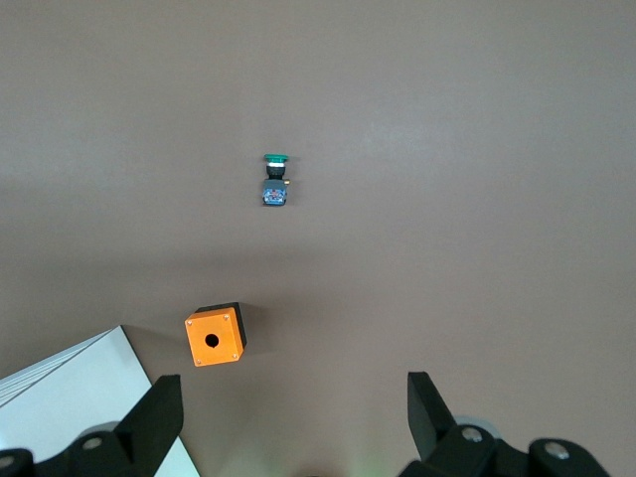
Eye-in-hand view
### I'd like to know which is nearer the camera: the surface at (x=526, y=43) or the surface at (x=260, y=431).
surface at (x=526, y=43)

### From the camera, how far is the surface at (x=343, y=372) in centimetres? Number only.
66.9

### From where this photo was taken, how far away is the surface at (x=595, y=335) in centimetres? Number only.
64.6

